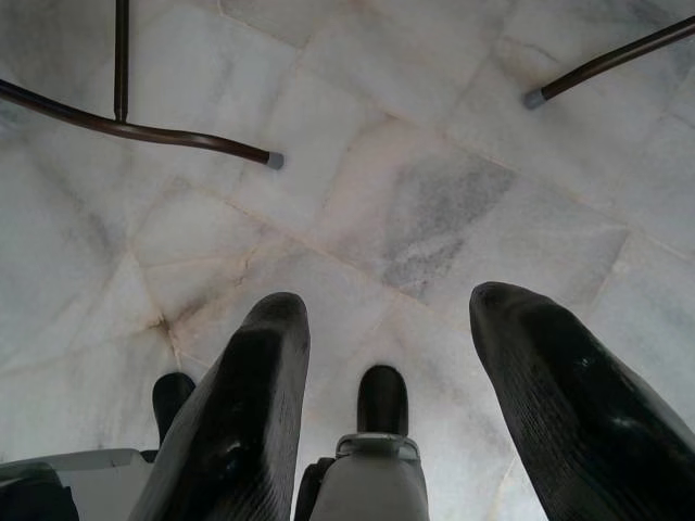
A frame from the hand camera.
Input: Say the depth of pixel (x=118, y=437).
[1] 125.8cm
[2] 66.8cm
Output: [2] 66.8cm
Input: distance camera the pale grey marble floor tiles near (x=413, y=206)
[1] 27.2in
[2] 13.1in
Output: [1] 27.2in
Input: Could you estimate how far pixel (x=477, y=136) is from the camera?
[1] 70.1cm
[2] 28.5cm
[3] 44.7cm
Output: [1] 70.1cm
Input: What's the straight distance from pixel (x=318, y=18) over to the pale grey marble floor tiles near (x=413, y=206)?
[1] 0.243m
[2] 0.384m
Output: [2] 0.384m
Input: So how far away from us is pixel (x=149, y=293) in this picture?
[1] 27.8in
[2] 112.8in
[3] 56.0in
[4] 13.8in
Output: [1] 27.8in
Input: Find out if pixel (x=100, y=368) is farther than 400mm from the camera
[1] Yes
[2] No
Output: [1] Yes
